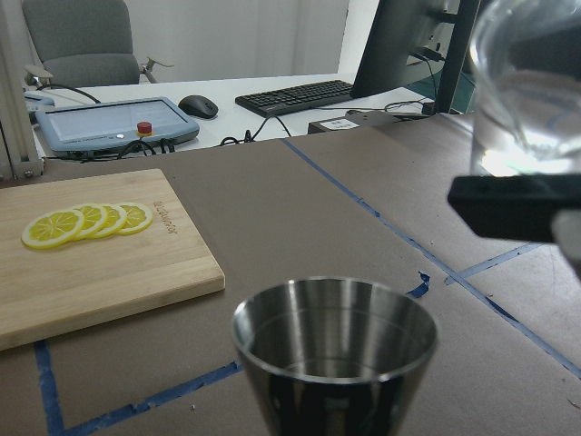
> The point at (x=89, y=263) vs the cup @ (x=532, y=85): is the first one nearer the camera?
no
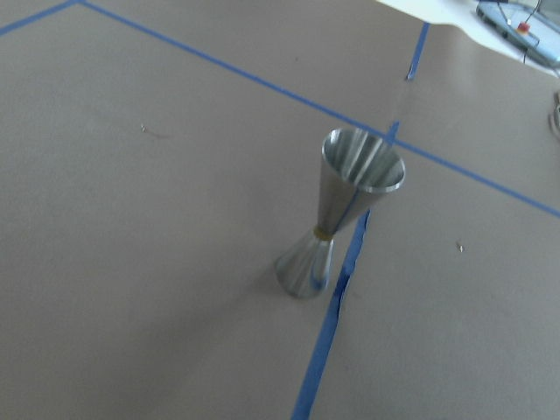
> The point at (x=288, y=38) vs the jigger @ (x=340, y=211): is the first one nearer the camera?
no
